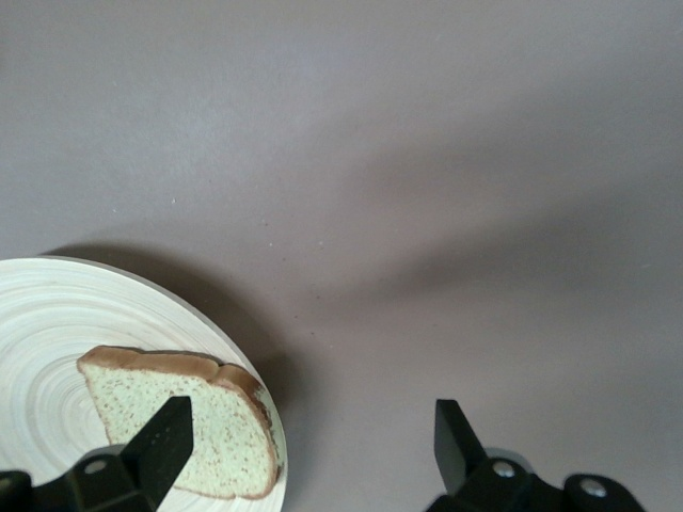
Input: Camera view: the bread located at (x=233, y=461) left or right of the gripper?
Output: left
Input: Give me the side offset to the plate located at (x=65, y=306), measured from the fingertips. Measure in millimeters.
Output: left by 173 mm
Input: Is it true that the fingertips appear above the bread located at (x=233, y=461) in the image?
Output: yes
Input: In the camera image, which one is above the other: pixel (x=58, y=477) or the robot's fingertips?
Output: the robot's fingertips
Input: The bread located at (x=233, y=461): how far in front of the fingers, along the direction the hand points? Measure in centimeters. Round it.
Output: 11 cm
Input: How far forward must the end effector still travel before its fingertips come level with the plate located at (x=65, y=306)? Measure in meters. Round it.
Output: 0.11 m
